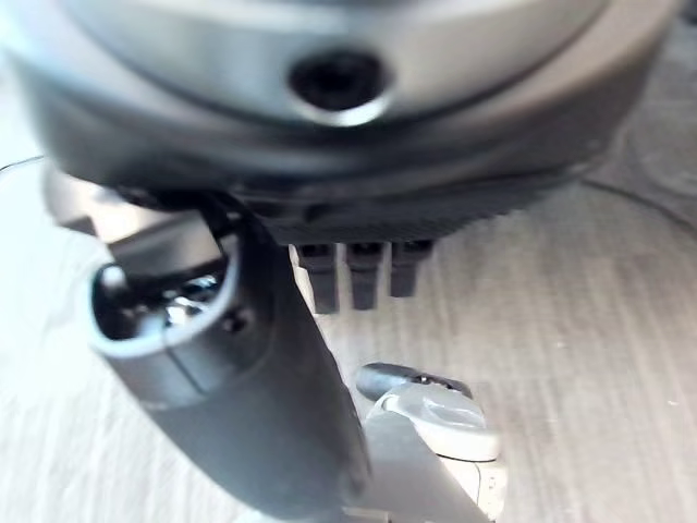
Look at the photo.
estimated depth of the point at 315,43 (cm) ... 4.0
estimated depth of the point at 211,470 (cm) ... 7.0
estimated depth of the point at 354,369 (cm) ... 58.5
